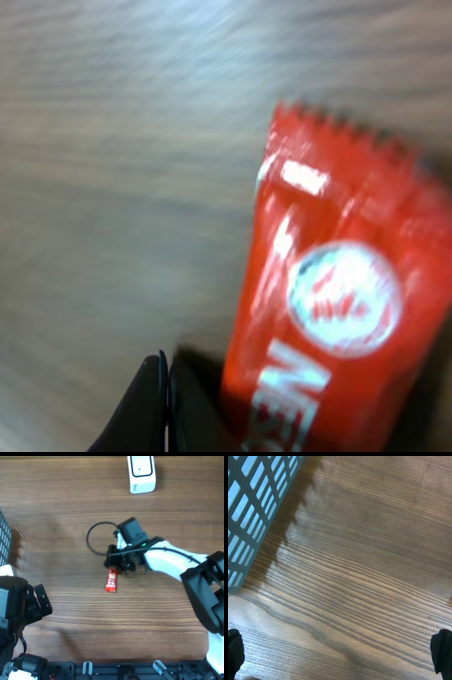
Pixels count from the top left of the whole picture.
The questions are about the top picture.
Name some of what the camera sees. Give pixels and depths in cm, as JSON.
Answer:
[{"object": "red wrapper", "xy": [337, 314], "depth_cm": 6.0}]

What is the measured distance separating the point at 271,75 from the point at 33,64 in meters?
0.060

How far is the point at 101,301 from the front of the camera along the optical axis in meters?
0.102

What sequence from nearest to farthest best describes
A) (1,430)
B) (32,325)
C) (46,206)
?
1. (46,206)
2. (32,325)
3. (1,430)

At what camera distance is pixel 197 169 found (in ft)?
0.249

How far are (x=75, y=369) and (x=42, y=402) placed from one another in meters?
0.033

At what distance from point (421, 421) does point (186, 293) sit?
0.150 feet

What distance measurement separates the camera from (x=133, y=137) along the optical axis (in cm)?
8.1

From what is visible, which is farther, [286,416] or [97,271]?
[97,271]

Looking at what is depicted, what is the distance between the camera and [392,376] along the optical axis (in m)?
0.060

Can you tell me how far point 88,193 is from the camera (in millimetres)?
93

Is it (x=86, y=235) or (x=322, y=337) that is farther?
(x=86, y=235)

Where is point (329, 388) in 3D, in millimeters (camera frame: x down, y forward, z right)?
(24, 63, 15)

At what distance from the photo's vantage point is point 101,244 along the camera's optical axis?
0.096 m

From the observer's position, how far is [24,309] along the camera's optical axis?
0.409ft

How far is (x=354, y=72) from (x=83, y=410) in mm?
120

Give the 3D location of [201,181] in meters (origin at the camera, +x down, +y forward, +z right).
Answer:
(-0.008, 0.076, -0.005)

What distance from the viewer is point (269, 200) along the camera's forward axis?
0.210ft
